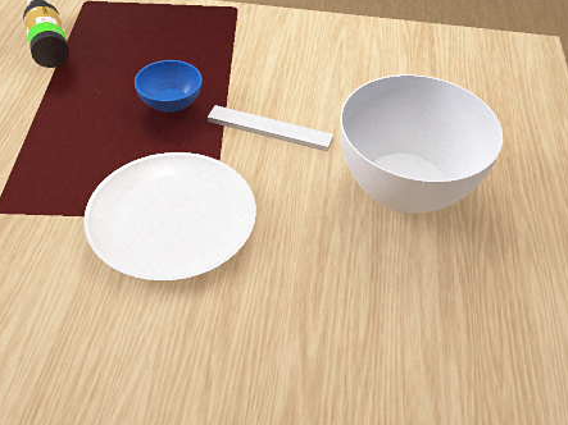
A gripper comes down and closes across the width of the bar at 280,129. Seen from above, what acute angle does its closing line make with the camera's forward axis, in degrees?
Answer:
18
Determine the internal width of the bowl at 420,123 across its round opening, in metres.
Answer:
0.174
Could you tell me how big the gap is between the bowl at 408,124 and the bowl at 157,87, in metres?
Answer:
0.203
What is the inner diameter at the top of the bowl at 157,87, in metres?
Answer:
0.082
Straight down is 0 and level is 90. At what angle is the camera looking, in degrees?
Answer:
41
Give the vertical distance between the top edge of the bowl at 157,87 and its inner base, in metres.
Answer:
0.033
